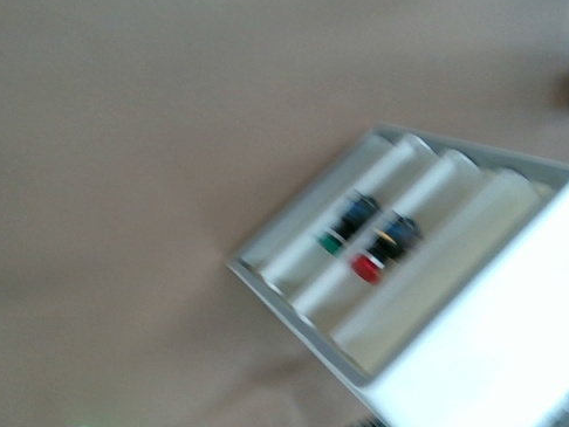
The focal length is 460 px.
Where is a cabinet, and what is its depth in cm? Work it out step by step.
Pixel: (493, 338)
Endpoints: (346, 385), (566, 166)
Apparent span = √((566 − 346)² + (385 − 166)²) = 310 px
Physical span ≈ 28.0 cm
Distance = focal length × physical span ÷ apparent span = 460 × 28.0 ÷ 310 = 41.5 cm
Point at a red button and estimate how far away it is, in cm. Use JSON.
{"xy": [367, 267], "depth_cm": 48.4}
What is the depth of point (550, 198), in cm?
39.8
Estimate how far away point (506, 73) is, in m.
0.697
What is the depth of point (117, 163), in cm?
48.7
